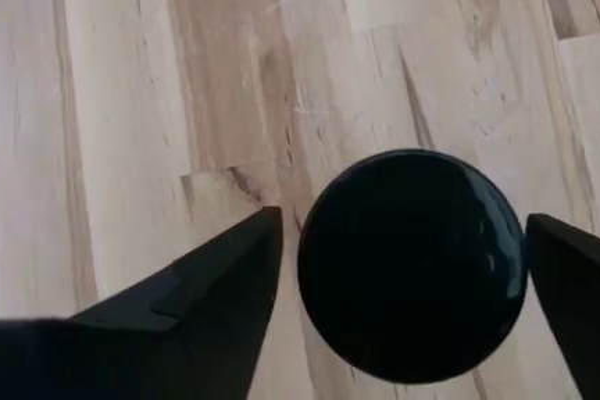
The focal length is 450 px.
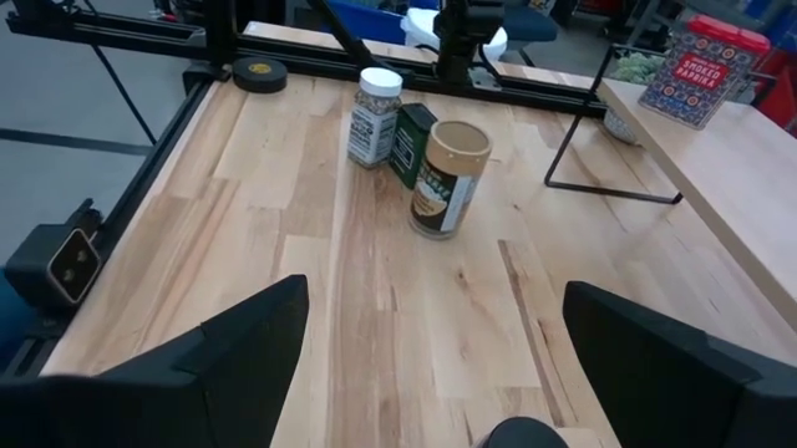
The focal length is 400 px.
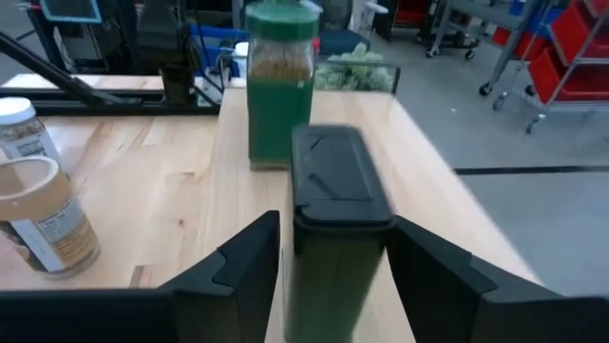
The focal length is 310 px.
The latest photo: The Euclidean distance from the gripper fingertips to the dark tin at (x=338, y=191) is 1.7 cm.
